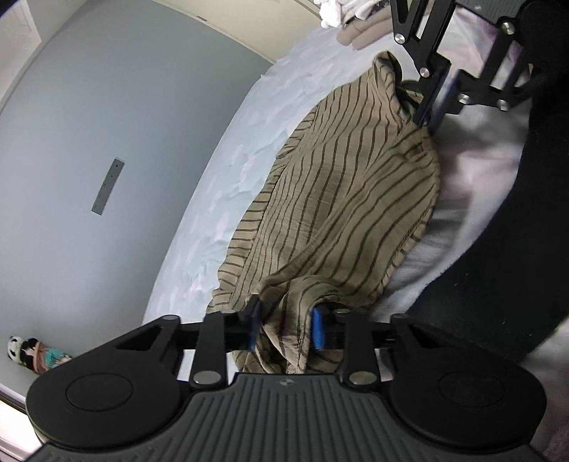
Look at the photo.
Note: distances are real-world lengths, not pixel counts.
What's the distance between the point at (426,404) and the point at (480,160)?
about 15.8cm
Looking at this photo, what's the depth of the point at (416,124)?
about 17.5cm
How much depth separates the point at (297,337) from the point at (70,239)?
about 119.6cm
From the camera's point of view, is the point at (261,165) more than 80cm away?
no
